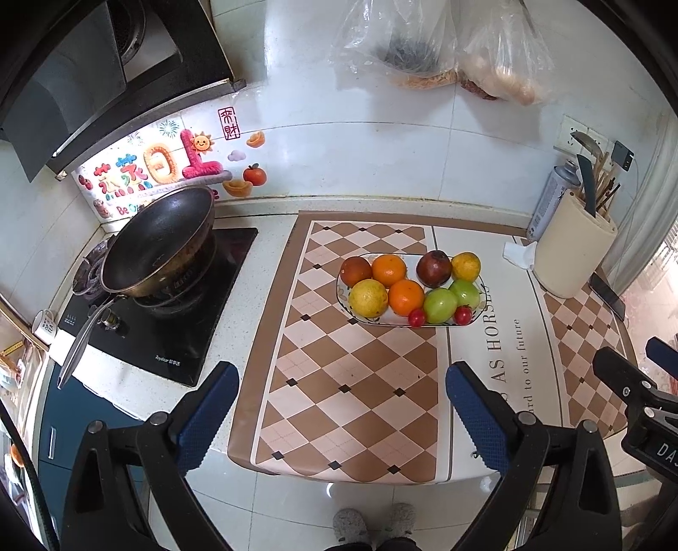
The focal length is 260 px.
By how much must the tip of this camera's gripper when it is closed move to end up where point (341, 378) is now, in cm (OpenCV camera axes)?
(0.1, 10.6, 25.5)

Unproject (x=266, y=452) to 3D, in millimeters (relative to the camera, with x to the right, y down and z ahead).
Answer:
(-109, 243, 316)

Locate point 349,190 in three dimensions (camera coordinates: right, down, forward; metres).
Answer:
(0.021, -0.231, 0.588)

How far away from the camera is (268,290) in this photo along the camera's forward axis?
19.62 inches

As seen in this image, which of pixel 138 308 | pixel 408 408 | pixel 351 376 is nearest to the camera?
pixel 408 408

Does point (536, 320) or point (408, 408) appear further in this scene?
point (536, 320)

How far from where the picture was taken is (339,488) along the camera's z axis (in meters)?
0.839

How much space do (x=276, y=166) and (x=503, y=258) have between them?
56.9cm

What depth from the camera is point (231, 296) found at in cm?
49.5

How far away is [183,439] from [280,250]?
52.5 centimetres

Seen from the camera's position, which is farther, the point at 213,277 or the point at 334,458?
the point at 213,277

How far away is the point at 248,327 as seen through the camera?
0.450 metres

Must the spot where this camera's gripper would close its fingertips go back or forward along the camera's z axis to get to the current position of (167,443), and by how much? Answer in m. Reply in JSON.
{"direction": "back", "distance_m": 0.073}

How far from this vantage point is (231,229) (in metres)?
0.624

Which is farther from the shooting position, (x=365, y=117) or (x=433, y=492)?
(x=433, y=492)

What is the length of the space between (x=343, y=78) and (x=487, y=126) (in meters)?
0.306

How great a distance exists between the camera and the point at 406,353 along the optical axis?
402mm

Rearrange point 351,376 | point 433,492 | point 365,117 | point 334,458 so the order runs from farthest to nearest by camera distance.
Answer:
point 433,492, point 365,117, point 351,376, point 334,458

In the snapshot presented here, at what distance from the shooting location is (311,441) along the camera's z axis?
32.7 cm

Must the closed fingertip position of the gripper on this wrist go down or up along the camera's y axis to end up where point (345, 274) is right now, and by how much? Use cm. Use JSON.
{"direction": "up", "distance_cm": 5.6}

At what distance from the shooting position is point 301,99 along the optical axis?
0.412 m

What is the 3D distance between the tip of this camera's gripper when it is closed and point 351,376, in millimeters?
276

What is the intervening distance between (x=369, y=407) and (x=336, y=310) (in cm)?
18.1

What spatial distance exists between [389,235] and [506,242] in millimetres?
290

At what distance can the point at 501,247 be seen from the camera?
1.747ft

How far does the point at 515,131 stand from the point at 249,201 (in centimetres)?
66.7

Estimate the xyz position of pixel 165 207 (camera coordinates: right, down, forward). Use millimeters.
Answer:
(-434, -199, 516)
